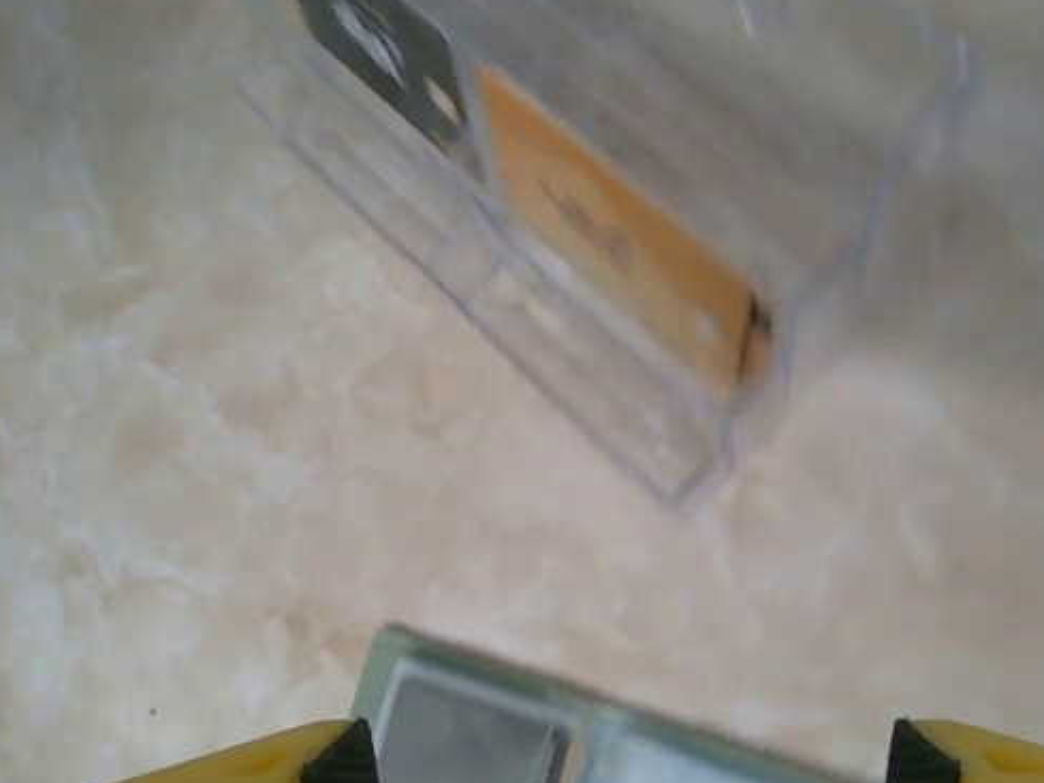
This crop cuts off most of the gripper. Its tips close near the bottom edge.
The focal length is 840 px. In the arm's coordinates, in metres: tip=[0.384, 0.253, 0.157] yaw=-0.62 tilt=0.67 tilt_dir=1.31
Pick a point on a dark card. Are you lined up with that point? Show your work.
Dark card: pixel (372, 30)
Where the gripper would land if it went straight down: (772, 660)
Offset right in the picture: about -0.091 m
Offset up in the picture: about 0.164 m
Picture right, in the arm's axes = (cos(yaw), sin(yaw)) = (cos(-0.62), sin(-0.62)) = (0.814, -0.581)
Picture up, in the arm's axes = (-sin(yaw), cos(yaw)) = (0.581, 0.814)
Move = offset right * picture right + offset up * picture up = -0.091 * (0.814, -0.581) + 0.164 * (0.581, 0.814) = (0.021, 0.186) m
Goal = tip + move = (0.384, 0.253) + (0.021, 0.186) = (0.405, 0.439) m
Length of the move = sqrt(0.021^2 + 0.186^2) = 0.187 m
Lined up (within 0.02 m)? 0.187 >= 0.02, so no
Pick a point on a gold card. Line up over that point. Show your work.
Gold card: pixel (607, 244)
Where the gripper would land if it went straight down: (772, 660)
Offset right in the picture: about -0.030 m
Offset up in the picture: about 0.100 m
Picture right, in the arm's axes = (cos(yaw), sin(yaw)) = (cos(-0.62), sin(-0.62)) = (0.814, -0.581)
Picture up, in the arm's axes = (-sin(yaw), cos(yaw)) = (0.581, 0.814)
Move = offset right * picture right + offset up * picture up = -0.030 * (0.814, -0.581) + 0.100 * (0.581, 0.814) = (0.034, 0.099) m
Goal = tip + move = (0.384, 0.253) + (0.034, 0.099) = (0.418, 0.352) m
Length of the move = sqrt(0.034^2 + 0.099^2) = 0.105 m
Lined up to begin with (within 0.02 m)? 0.105 >= 0.02, so no
